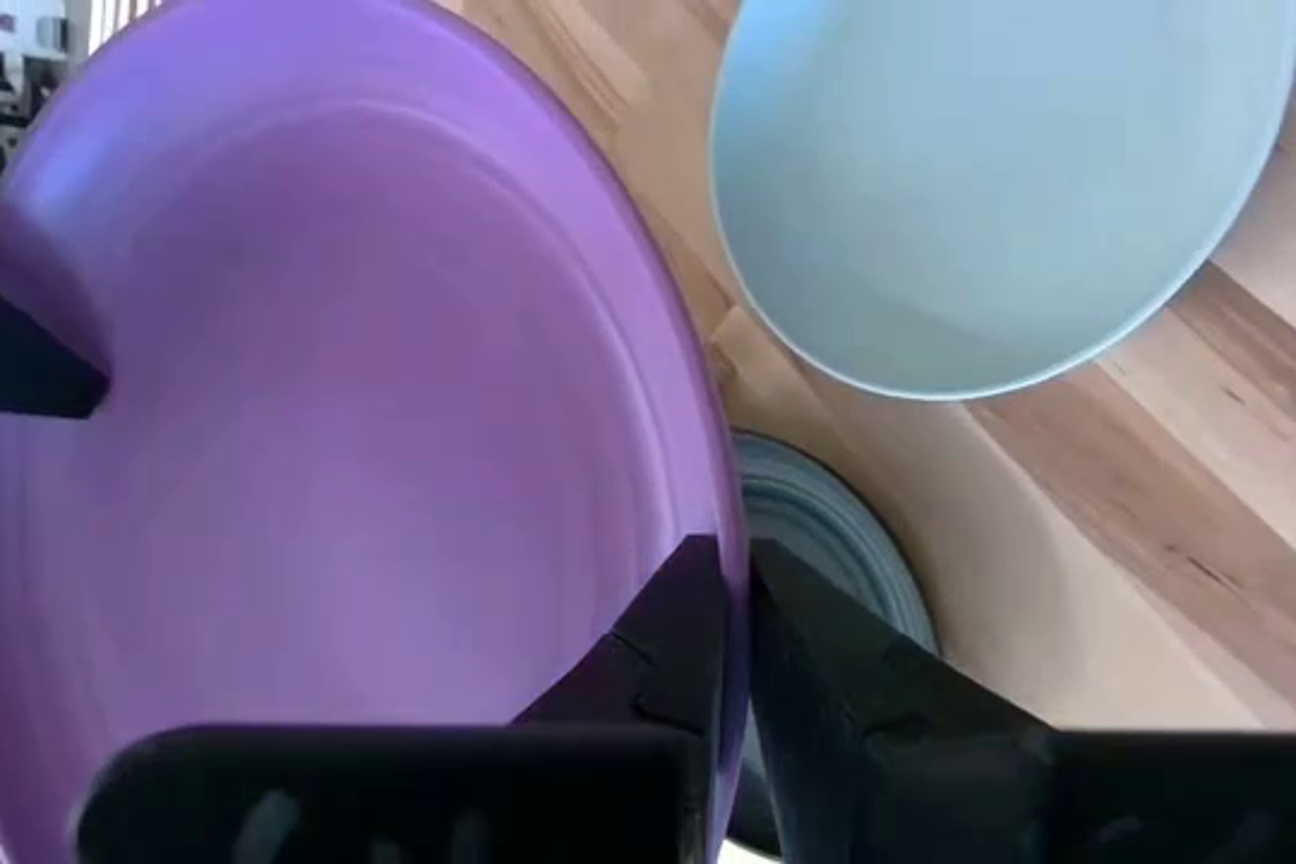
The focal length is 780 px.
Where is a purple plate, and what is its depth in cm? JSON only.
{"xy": [368, 500], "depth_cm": 14.9}
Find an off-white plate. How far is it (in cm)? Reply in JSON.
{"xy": [992, 154], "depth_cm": 27.4}
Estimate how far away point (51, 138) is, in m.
0.15
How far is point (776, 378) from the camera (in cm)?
35.4
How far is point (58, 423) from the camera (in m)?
0.18
